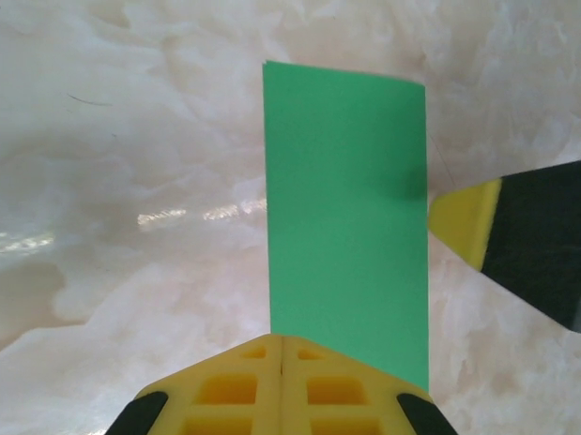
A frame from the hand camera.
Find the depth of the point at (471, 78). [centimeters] Estimated at 22.4 cm.
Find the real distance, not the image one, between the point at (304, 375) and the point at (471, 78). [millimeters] I'd say 218 mm.
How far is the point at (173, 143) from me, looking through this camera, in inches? Roughly 5.7 in from the viewpoint.
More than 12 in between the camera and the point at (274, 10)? No.
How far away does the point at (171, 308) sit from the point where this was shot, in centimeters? The camera is 14.5 cm from the point at (171, 308).
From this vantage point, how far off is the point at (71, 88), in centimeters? Depth: 12.7 cm.
